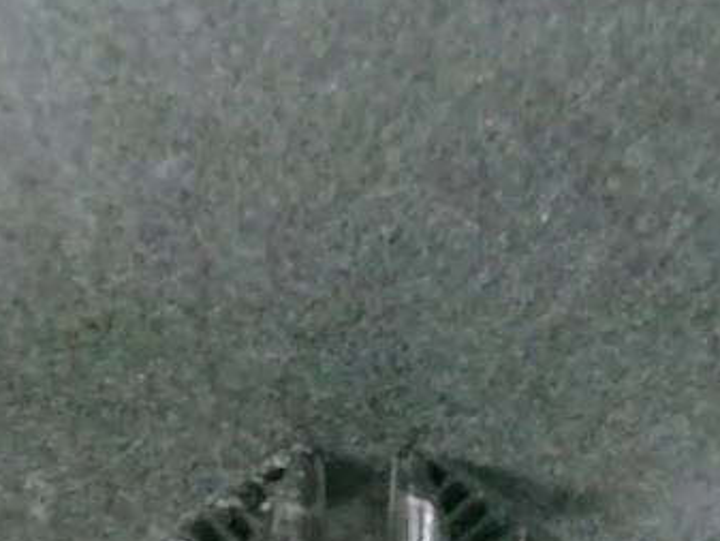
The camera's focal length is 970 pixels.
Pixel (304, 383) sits 0.111 m from the camera.
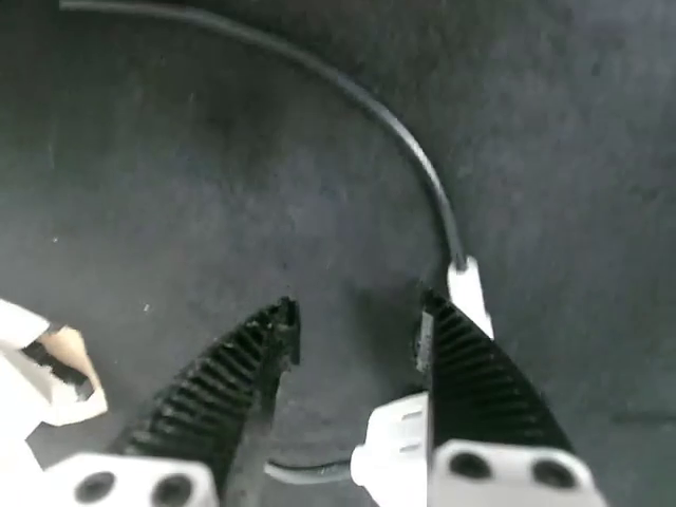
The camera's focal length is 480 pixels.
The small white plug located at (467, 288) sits 0.142 m from the camera.
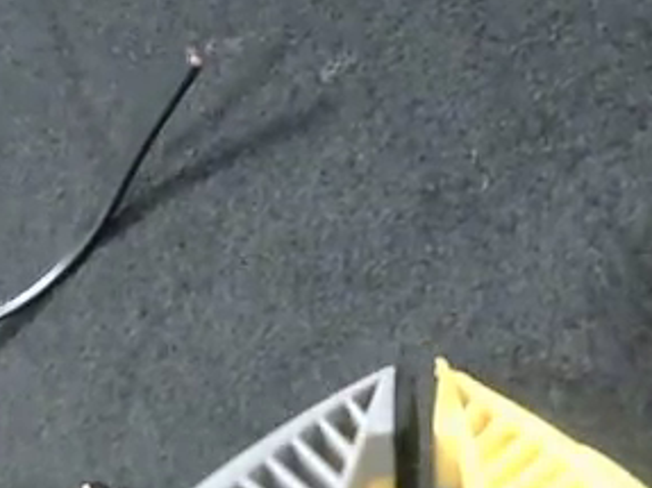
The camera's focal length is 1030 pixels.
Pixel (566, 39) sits 0.176 m from the camera.
